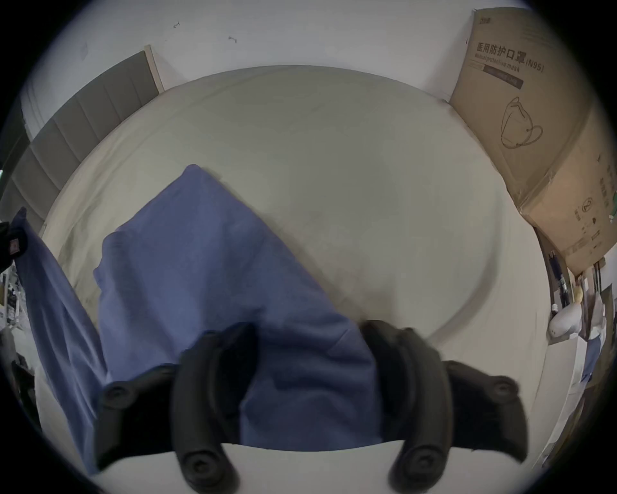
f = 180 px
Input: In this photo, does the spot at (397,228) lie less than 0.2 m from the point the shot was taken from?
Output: yes
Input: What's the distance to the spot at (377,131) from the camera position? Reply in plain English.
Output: The spot at (377,131) sits 198 mm from the camera.
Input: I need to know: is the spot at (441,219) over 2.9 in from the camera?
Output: yes
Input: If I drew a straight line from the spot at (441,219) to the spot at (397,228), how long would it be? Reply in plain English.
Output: The estimated distance from the spot at (397,228) to the spot at (441,219) is 53 mm.
